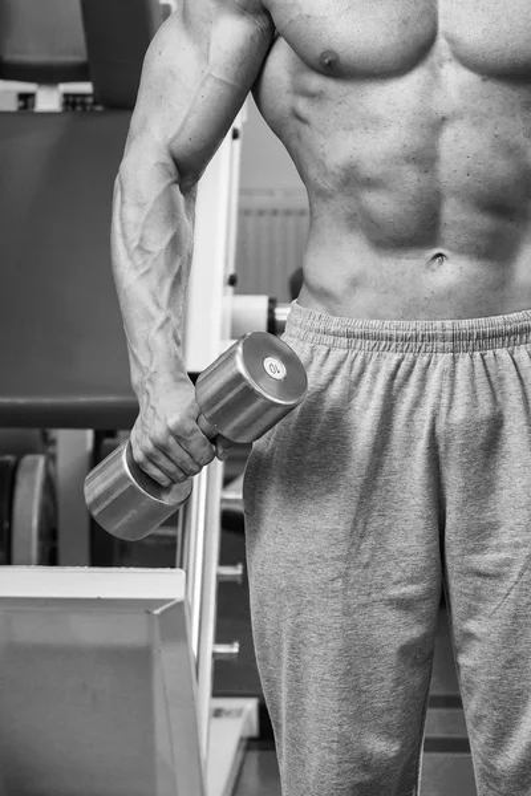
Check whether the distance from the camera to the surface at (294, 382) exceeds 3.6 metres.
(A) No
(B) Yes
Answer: (A) No
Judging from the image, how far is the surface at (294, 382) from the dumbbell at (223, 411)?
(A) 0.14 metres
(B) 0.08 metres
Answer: (B) 0.08 metres
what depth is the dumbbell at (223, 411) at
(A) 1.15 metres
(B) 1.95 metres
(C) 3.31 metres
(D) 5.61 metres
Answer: (B) 1.95 metres
